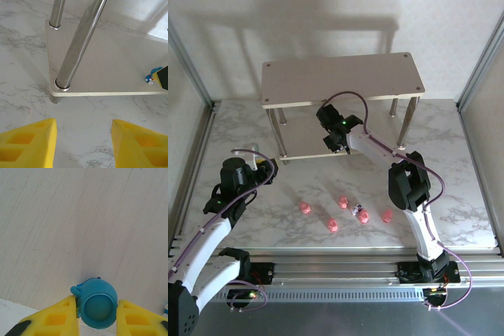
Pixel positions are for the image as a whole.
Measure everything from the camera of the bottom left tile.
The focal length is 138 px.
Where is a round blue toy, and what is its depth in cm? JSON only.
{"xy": [96, 289], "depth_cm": 8.5}
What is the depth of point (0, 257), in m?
0.108
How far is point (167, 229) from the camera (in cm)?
14.8
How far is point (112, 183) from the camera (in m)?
0.133
